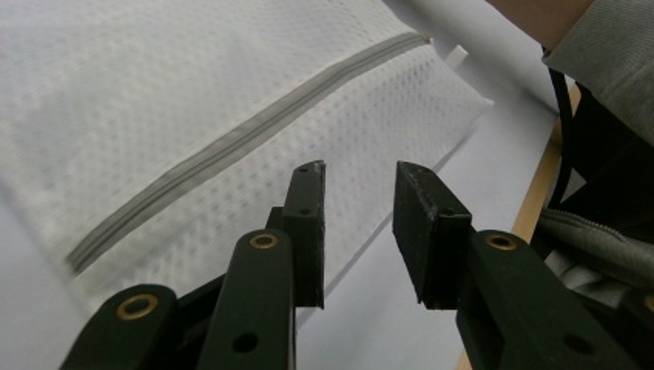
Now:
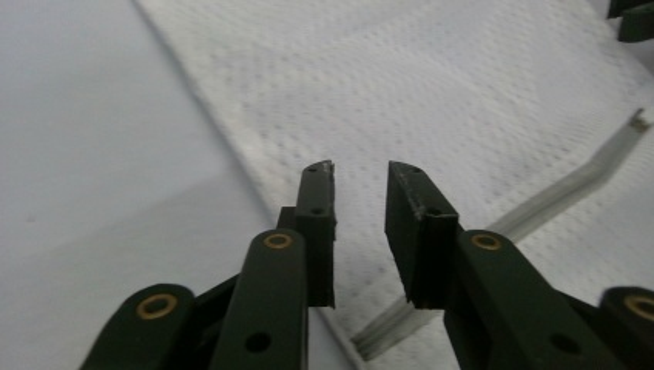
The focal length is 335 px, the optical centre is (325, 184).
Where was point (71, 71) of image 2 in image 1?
out of view
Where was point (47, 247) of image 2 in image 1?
out of view
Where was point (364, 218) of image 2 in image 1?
[130, 180]
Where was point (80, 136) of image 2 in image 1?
out of view
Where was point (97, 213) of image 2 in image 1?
out of view
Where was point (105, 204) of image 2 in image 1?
out of view
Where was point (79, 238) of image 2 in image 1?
out of view
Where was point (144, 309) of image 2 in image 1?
on the gripper
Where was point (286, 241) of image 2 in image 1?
on the gripper
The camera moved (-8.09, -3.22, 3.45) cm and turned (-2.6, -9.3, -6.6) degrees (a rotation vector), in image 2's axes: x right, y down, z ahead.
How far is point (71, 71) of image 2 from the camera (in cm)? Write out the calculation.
In image 1: out of view, so can't triangulate
Estimated depth ≈ 12.2 cm
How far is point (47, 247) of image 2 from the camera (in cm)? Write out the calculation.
In image 1: out of view, so can't triangulate
Estimated depth ≈ 10.1 cm
